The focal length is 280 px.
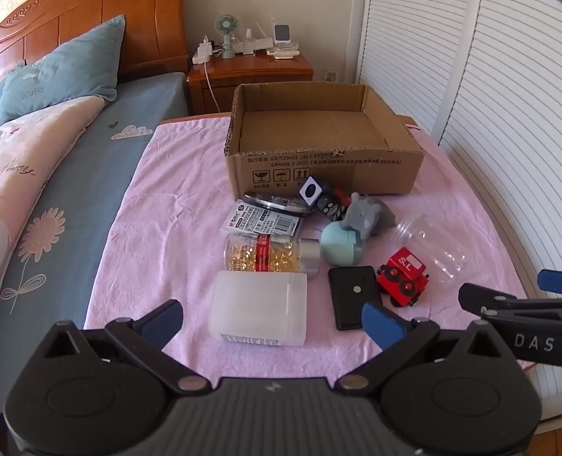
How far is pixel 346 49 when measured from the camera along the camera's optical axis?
1194 millimetres

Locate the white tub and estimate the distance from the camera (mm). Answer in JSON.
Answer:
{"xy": [258, 308], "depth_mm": 222}

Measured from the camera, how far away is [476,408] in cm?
4.0

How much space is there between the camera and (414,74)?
795mm

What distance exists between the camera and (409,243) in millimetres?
290

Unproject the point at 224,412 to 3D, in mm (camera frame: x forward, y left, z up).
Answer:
(48, 12, -39)

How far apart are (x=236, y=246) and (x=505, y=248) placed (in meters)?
0.378

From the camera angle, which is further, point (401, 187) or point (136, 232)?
point (401, 187)

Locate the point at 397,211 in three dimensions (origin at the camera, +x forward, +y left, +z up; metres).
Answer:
(0.349, -0.158, 0.022)

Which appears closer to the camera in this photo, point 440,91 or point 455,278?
point 455,278

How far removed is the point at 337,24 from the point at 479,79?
0.922 metres

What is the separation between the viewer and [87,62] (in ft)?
2.280

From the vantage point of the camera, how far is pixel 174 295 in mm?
269

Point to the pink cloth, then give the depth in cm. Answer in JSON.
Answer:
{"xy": [173, 218], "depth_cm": 33.7}

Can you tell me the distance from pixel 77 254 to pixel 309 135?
0.457 metres

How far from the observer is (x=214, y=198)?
0.360 m

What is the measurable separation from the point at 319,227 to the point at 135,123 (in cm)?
67.3

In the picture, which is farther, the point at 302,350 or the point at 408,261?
the point at 408,261

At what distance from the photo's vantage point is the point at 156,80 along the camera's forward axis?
2.988 feet
